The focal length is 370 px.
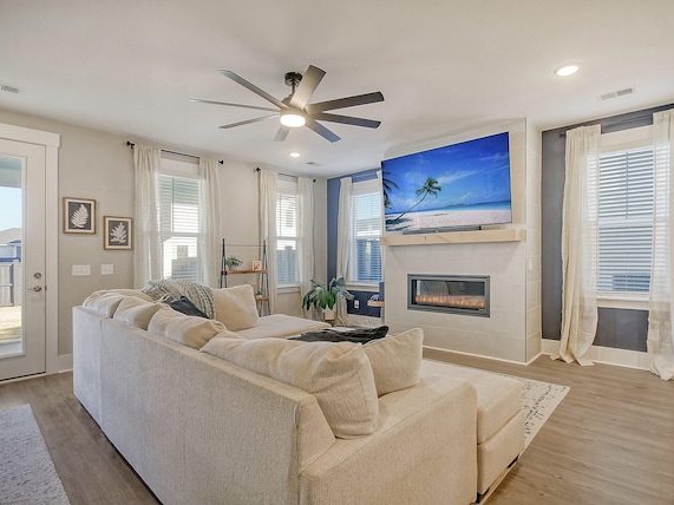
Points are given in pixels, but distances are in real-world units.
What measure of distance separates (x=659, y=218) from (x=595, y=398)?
194 cm

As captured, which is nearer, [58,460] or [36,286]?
[58,460]

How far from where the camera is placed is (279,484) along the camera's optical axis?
110 cm

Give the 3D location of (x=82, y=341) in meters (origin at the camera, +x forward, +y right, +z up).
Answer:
(2.95, -2.00, -0.70)

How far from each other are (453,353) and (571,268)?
167 cm

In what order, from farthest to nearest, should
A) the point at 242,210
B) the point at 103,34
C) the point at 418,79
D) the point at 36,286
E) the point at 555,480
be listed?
the point at 242,210, the point at 36,286, the point at 418,79, the point at 103,34, the point at 555,480

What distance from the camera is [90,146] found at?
4.31m

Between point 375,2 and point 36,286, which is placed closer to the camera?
point 375,2

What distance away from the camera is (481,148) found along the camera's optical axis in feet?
13.9

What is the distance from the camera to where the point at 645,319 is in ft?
12.3

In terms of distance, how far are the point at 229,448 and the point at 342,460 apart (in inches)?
18.3

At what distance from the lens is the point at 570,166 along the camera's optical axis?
4113 millimetres

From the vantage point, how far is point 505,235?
13.2 feet

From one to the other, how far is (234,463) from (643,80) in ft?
13.6

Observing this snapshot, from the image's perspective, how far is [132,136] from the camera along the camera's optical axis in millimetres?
4584

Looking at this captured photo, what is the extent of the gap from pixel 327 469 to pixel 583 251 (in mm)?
4116

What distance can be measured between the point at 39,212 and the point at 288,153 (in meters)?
2.98

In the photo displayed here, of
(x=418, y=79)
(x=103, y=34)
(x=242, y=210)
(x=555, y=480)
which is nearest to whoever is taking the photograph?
(x=555, y=480)

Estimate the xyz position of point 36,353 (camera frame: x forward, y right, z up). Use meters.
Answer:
(3.95, -3.15, -1.06)

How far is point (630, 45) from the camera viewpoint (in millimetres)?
2541

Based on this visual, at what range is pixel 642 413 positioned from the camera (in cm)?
275

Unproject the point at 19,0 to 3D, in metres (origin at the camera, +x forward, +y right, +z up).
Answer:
(2.18, -1.83, 1.45)

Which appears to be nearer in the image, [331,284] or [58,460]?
[58,460]
